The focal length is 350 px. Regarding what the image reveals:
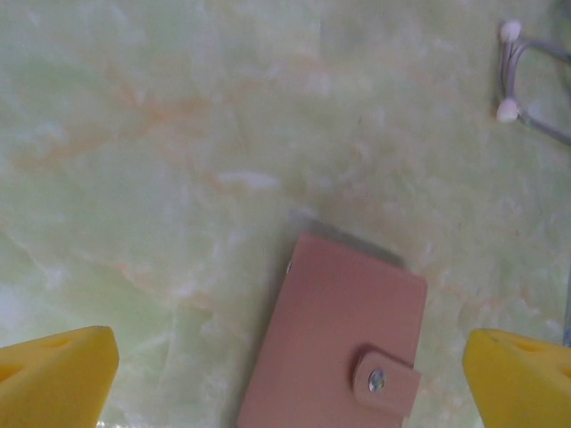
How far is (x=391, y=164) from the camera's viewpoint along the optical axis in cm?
19.3

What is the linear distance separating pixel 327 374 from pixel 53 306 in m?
0.11

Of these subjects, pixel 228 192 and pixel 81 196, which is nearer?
pixel 81 196

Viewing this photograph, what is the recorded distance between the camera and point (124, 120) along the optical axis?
0.14m

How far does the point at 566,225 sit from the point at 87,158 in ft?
1.00

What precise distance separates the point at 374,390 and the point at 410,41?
18.9 centimetres

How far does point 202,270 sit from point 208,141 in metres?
0.06

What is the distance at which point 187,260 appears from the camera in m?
0.15

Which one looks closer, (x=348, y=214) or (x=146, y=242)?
(x=146, y=242)

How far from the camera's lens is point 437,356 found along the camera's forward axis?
0.653ft

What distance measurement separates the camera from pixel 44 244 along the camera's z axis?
5.07 inches

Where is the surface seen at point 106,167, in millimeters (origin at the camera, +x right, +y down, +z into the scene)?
(-71, -18, 138)

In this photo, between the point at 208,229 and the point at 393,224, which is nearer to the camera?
the point at 208,229

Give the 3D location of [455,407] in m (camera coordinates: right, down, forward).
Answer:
(0.099, 0.113, 0.202)

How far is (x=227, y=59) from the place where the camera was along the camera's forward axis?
0.16m

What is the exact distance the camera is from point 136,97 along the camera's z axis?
0.472 ft

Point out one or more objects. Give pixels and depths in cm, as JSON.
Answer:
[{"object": "card holder", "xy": [344, 347], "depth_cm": 15.7}]

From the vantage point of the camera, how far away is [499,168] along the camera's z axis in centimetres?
22.8
